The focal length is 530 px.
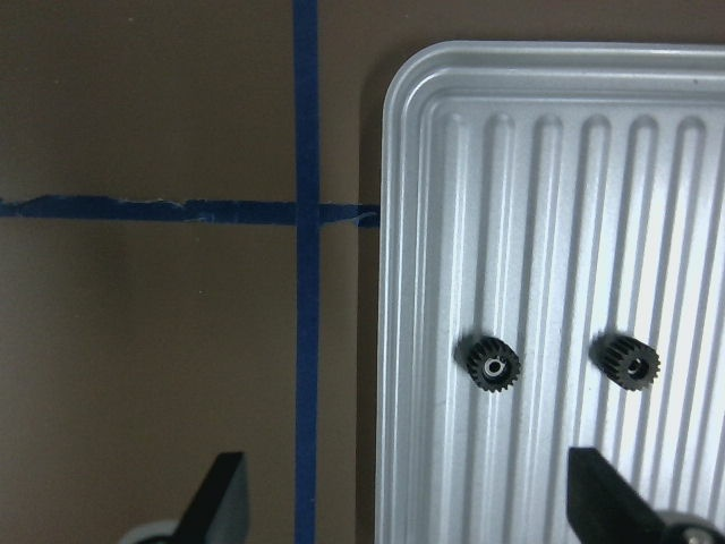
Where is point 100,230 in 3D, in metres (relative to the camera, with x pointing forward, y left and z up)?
(0.226, 0.114, 0.018)

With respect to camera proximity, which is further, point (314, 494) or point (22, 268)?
point (314, 494)

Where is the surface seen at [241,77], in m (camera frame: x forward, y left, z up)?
(0.214, 0.050, 0.079)

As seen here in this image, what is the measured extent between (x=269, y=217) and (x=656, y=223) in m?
0.167

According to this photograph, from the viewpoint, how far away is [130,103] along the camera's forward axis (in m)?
0.216

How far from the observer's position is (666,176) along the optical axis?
0.223m

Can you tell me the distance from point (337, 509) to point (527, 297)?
13.6 cm

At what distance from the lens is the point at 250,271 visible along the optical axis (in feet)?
0.755

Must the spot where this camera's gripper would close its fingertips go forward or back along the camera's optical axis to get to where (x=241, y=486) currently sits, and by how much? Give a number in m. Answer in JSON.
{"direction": "back", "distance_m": 0.021}

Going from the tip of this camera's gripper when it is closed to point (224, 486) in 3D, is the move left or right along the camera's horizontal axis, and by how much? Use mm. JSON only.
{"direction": "left", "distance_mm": 45}

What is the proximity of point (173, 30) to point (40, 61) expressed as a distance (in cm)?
5.7

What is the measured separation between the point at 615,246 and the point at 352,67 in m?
0.135

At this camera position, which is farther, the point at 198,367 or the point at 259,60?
the point at 198,367

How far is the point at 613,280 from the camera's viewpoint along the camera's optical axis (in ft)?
0.760

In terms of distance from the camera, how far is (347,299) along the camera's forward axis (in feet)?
0.766

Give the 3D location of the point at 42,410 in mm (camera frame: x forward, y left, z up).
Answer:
(243, 149, -64)

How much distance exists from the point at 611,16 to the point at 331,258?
15.1 centimetres

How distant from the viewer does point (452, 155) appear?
0.722 feet

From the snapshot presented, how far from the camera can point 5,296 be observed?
0.232 meters

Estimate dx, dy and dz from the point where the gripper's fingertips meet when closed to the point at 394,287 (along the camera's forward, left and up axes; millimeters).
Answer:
(68, -1, 51)

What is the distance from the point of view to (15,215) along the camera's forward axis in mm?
225

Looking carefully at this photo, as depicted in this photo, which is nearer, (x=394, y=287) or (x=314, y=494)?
(x=394, y=287)

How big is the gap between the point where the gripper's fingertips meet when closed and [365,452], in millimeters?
93

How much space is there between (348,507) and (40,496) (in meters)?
0.148

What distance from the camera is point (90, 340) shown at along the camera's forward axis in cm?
23.6
